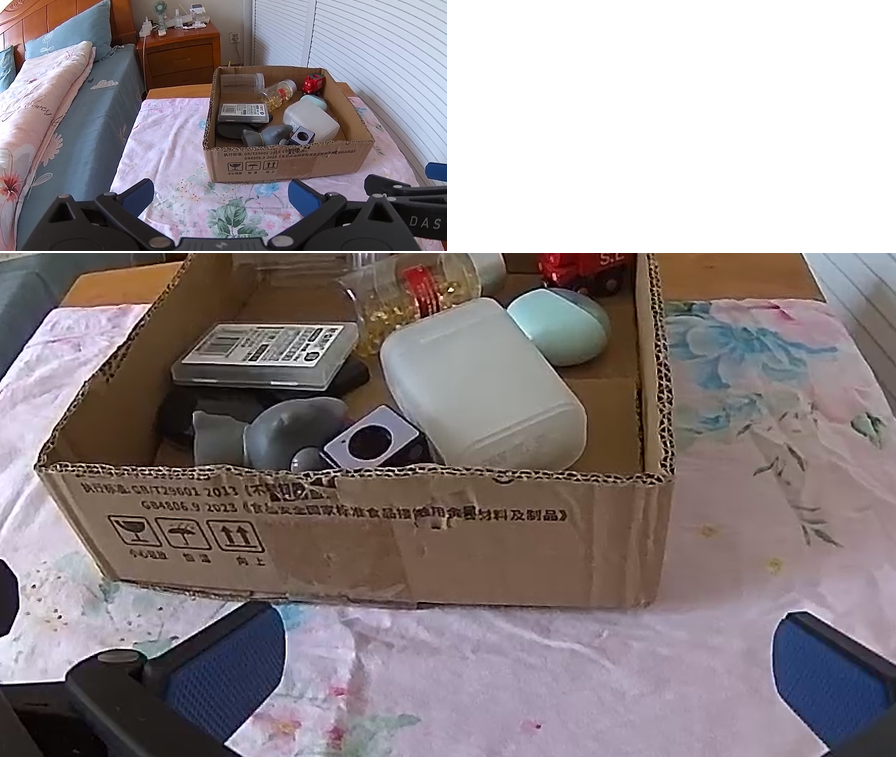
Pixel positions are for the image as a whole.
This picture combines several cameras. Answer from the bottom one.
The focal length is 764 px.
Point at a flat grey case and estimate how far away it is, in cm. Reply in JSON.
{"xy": [268, 355], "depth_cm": 36.3}
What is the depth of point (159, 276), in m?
0.517
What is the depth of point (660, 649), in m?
0.292
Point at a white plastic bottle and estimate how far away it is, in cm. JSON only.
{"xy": [482, 386], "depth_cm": 32.0}
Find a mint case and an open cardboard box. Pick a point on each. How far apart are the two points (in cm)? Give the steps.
Mint case: pixel (558, 326), depth ≈ 38.6 cm
Open cardboard box: pixel (396, 545), depth ≈ 27.6 cm
Gap across the image ≈ 11.6 cm
Depth gap = 38.6 - 27.6 = 11.0 cm
Straight-line distance = sqrt(gap across the image^2 + depth gap^2) = sqrt(11.6^2 + 11.0^2) = 16.0 cm
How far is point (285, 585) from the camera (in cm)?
30.0
